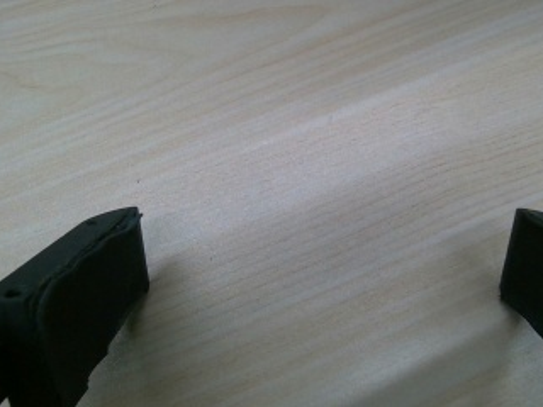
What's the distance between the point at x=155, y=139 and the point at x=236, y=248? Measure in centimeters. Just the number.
4.7
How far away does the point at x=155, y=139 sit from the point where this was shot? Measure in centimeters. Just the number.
12.2
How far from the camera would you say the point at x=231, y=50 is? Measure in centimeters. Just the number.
13.8
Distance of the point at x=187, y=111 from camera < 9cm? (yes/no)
no
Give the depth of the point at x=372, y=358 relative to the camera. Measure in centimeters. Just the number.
9.0
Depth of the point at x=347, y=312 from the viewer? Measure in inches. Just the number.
3.7
